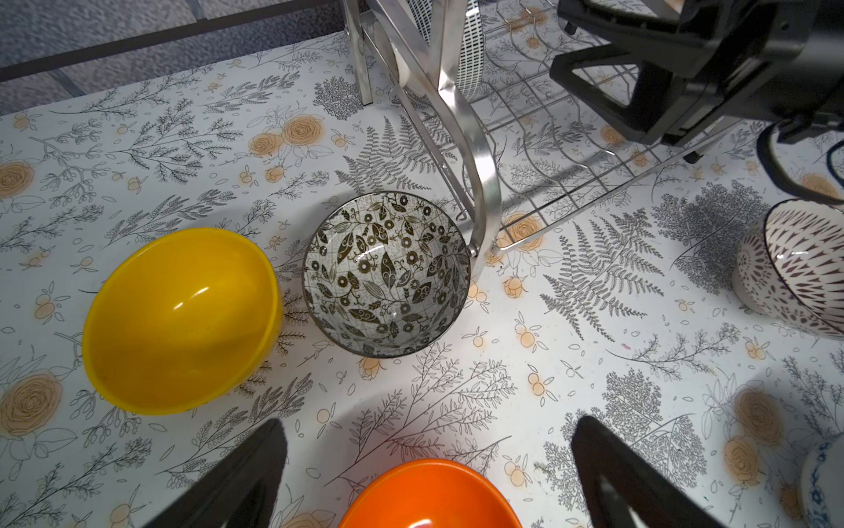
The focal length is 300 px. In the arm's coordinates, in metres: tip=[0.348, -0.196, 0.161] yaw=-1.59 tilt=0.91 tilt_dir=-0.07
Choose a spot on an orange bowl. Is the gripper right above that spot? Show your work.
Orange bowl: at (429, 493)
Spot straight below the gripper: (413, 419)
Offset right in the image ≈ 0.011 m
Offset up in the image ≈ -0.039 m
Image right, in the arm's axes = (cos(yaw), sin(yaw)) = (cos(-1.59), sin(-1.59)) = (-0.019, -1.000)
Image up, in the arm's axes = (-sin(yaw), cos(yaw)) = (1.000, -0.019)
Move = offset right × image right + offset up × image up = 0.011 × (-0.019, -1.000) + (-0.039) × (1.000, -0.019) = (-0.039, -0.010) m
New position = tip + move = (0.348, -0.196) + (-0.039, -0.010) = (0.309, -0.206) m
Length of the move = √((-0.039)² + (-0.010)²) = 0.040 m
Lined up (within 0.02 m)? 0.040 ≥ 0.02, so no
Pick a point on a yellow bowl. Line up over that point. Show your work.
Yellow bowl: at (182, 320)
Spot straight below the gripper: (413, 419)
Offset right in the image ≈ -0.174 m
Offset up in the image ≈ 0.064 m
Image right, in the arm's axes = (cos(yaw), sin(yaw)) = (cos(-1.59), sin(-1.59)) = (-0.019, -1.000)
Image up, in the arm's axes = (-sin(yaw), cos(yaw)) = (1.000, -0.019)
Move = offset right × image right + offset up × image up = -0.174 × (-0.019, -1.000) + 0.064 × (1.000, -0.019) = (0.067, 0.173) m
New position = tip + move = (0.348, -0.196) + (0.067, 0.173) = (0.415, -0.023) m
Length of the move = √(0.067² + 0.173²) = 0.186 m
Lined up before the move (within 0.02 m)? 0.186 ≥ 0.02, so no
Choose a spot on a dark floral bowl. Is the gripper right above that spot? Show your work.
Dark floral bowl: at (386, 274)
Spot straight below the gripper: (413, 419)
Offset right in the image ≈ -0.025 m
Offset up in the image ≈ 0.107 m
Image right, in the arm's axes = (cos(yaw), sin(yaw)) = (cos(-1.59), sin(-1.59)) = (-0.019, -1.000)
Image up, in the arm's axes = (-sin(yaw), cos(yaw)) = (1.000, -0.019)
Move = offset right × image right + offset up × image up = -0.025 × (-0.019, -1.000) + 0.107 × (1.000, -0.019) = (0.107, 0.023) m
New position = tip + move = (0.348, -0.196) + (0.107, 0.023) = (0.455, -0.173) m
Length of the move = √(0.107² + 0.023²) = 0.109 m
Lined up (within 0.02 m)? 0.109 ≥ 0.02, so no
